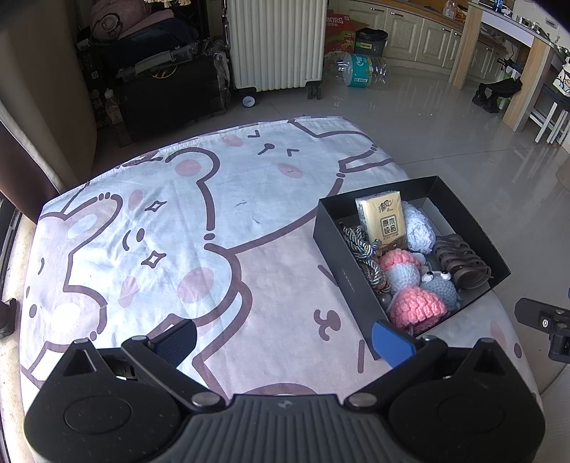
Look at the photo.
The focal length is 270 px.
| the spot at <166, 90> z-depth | 0.664 m |
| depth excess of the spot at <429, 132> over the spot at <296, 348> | 0.578 m |
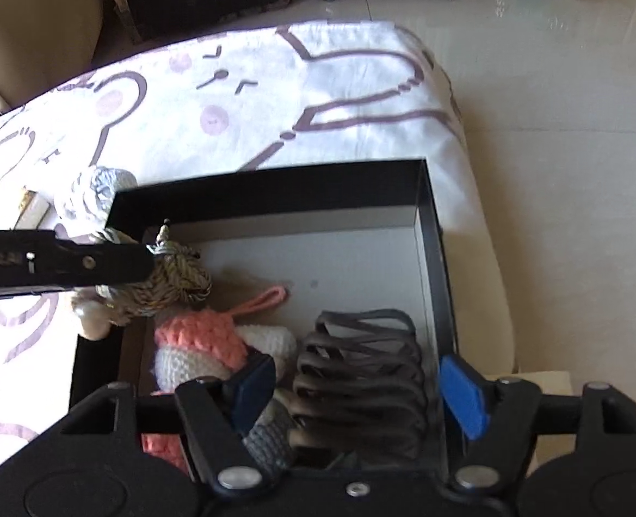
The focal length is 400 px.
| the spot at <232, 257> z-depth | 0.280 m |
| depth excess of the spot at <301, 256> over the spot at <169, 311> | 0.048 m |
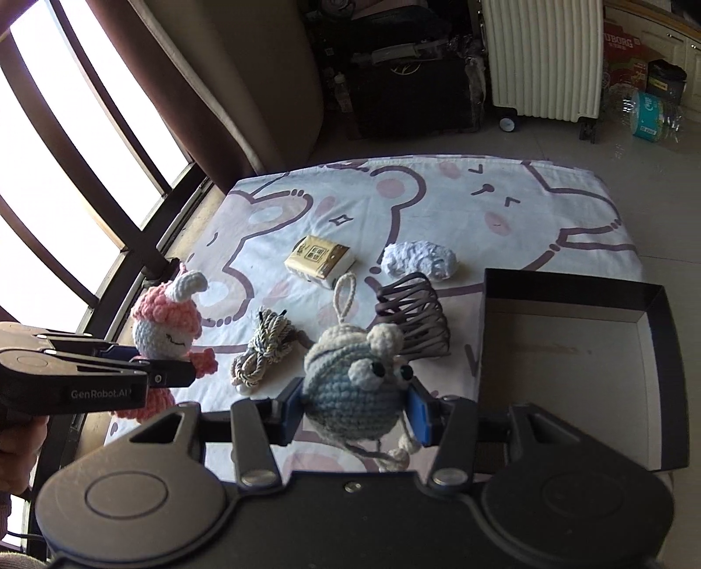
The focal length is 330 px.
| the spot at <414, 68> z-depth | 0.705 m |
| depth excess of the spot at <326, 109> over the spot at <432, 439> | 0.909 m |
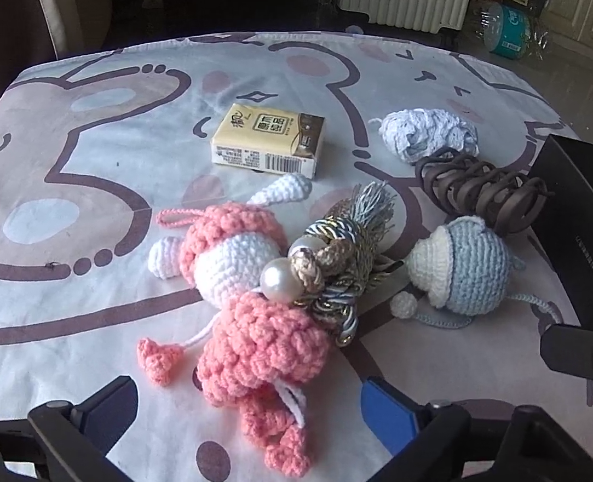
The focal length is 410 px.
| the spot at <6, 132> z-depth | 0.324 m |
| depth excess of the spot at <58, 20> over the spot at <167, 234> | 0.153 m |
